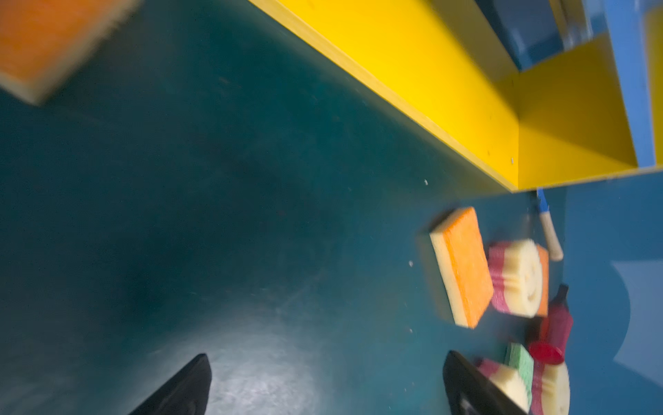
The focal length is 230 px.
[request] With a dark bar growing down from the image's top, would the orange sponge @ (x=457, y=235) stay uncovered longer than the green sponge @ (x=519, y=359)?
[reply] No
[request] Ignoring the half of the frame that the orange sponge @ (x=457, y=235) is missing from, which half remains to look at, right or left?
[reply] Right
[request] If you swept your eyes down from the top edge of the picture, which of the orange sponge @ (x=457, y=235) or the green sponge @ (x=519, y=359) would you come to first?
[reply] The orange sponge
